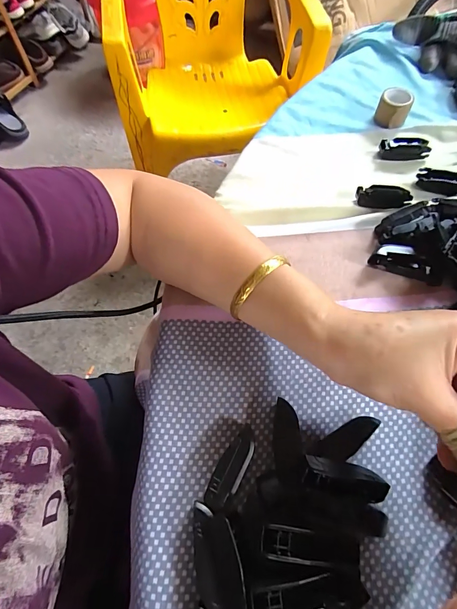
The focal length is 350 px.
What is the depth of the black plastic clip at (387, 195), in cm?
33.0
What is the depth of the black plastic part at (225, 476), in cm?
23.1
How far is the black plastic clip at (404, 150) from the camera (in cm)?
35.7
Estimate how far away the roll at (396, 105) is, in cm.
37.5
